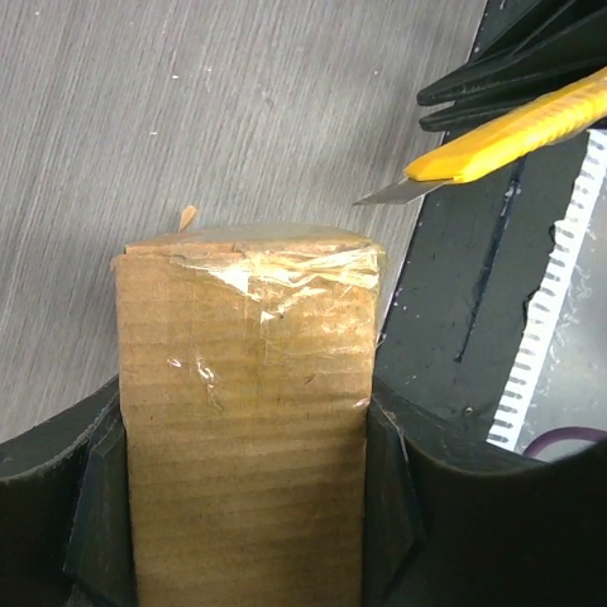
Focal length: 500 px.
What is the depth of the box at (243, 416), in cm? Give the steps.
Physical size ≈ 4.7 cm
Opposite edges: (123, 416), (366, 416)
Apparent size = 366 - 123 = 243 px
Distance = focal length * physical size / apparent size = 500 * 4.7 / 243 = 9.7 cm
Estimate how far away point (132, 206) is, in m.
0.285
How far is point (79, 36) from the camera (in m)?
0.271
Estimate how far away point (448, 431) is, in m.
0.090
